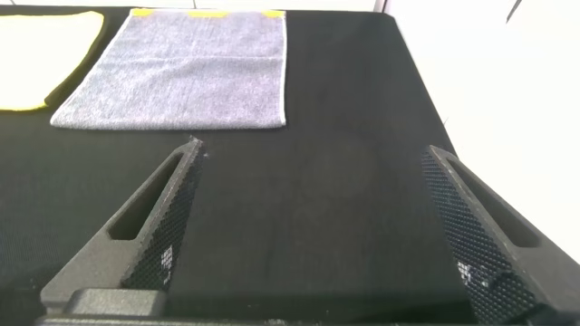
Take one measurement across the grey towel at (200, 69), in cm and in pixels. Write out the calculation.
Actual size ≈ 31.7 cm
Opposite edges: (91, 69), (285, 69)
Size in the image = 285 − 91 = 194 px
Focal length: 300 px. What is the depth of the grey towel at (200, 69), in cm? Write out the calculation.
Distance = focal length × actual size / size in the image = 300 × 31.7 / 194 = 49.0 cm
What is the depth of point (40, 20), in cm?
57.9
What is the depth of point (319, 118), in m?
0.421
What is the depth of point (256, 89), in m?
0.456
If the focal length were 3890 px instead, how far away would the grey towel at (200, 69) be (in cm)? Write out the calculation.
Distance = focal length × actual size / size in the image = 3890 × 31.7 / 194 = 635.6 cm
